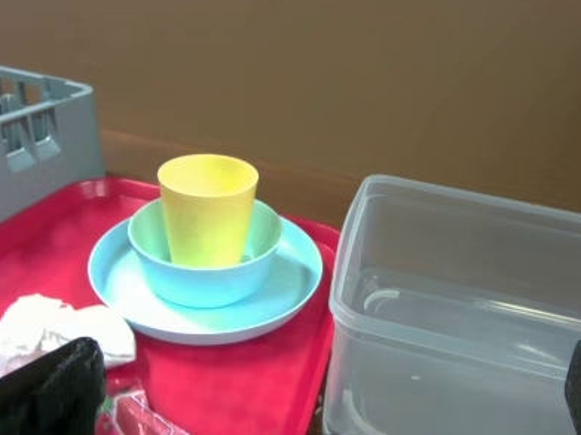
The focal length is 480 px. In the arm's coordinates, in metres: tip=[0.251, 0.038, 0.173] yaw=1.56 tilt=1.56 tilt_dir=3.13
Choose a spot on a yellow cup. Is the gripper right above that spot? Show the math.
Yellow cup: at (207, 180)
Going straight down, the gripper lands: below the image
Error right in the image: about -0.091 m
Error up in the image: about 0.275 m
Image right, in the arm's axes = (cos(yaw), sin(yaw)) = (cos(1.56), sin(1.56)) = (0.011, 1.000)
Image up, in the arm's axes = (-sin(yaw), cos(yaw)) = (-1.000, 0.011)
Move = error right * image right + error up * image up = -0.091 * (0.011, 1.000) + 0.275 * (-1.000, 0.011) = (-0.276, -0.088) m
Target = tip + move = (0.251, 0.038) + (-0.276, -0.088) = (-0.025, -0.050) m
Distance to move = sqrt((-0.276)^2 + (-0.088)^2) = 0.290 m
Lined up (within 0.02 m)? 0.290 >= 0.02, so no
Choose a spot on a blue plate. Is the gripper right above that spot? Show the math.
Blue plate: at (232, 322)
Going straight down, the gripper lands: below the image
Error right in the image: about -0.051 m
Error up in the image: about 0.200 m
Image right, in the arm's axes = (cos(yaw), sin(yaw)) = (cos(1.56), sin(1.56)) = (0.011, 1.000)
Image up, in the arm's axes = (-sin(yaw), cos(yaw)) = (-1.000, 0.011)
Move = error right * image right + error up * image up = -0.051 * (0.011, 1.000) + 0.200 * (-1.000, 0.011) = (-0.201, -0.049) m
Target = tip + move = (0.251, 0.038) + (-0.201, -0.049) = (0.050, -0.011) m
Distance to move = sqrt((-0.201)^2 + (-0.049)^2) = 0.207 m
Lined up (within 0.02 m)? 0.207 >= 0.02, so no
